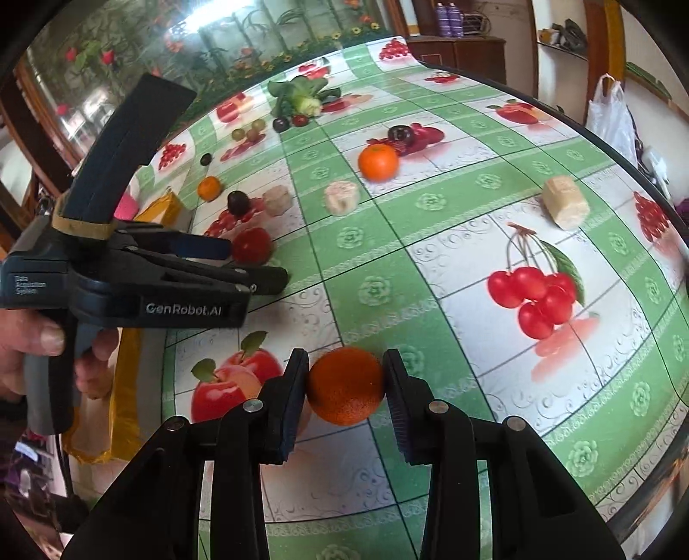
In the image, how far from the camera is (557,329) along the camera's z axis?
111 millimetres

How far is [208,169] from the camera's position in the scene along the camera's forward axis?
1.221ft

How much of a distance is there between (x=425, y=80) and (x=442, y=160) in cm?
30.0

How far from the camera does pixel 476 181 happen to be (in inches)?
7.31

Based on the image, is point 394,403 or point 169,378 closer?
point 394,403

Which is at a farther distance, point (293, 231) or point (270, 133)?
point (270, 133)

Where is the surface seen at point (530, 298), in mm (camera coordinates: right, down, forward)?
(109, 7, 125)

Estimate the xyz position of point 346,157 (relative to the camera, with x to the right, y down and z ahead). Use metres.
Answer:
(0.004, -0.136, 0.254)

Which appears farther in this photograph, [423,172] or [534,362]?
[423,172]

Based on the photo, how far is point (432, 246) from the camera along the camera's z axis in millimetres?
164

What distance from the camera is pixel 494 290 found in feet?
0.443

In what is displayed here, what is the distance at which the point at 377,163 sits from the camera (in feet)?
0.645

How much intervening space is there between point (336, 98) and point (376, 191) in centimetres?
30.8

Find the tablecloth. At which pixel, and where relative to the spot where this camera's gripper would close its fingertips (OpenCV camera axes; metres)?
[431, 276], offset (0.052, -0.043, 0.024)

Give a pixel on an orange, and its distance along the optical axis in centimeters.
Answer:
(346,386), 9.9 centimeters

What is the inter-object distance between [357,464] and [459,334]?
0.085 meters

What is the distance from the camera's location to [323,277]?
6.97 inches

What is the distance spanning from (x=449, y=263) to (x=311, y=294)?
9.1cm

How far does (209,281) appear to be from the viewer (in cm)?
10.7
